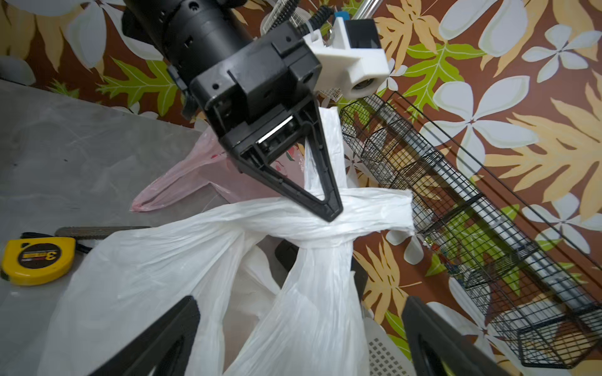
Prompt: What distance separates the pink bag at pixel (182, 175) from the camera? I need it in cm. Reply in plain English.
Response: Maybe 45.0 cm.

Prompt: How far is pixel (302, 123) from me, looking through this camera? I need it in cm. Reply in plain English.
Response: Maybe 13.9 cm.

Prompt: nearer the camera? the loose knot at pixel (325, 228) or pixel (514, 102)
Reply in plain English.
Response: That would be the loose knot at pixel (325, 228).

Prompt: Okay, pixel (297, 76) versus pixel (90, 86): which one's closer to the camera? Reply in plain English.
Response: It looks like pixel (297, 76) is nearer.

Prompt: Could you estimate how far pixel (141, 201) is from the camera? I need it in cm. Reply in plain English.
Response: That's 39.3 cm.

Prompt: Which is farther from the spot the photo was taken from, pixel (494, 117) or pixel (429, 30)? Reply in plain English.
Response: Looks like pixel (429, 30).

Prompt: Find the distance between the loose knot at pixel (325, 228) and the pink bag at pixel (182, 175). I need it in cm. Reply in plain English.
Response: About 40.5 cm apart.

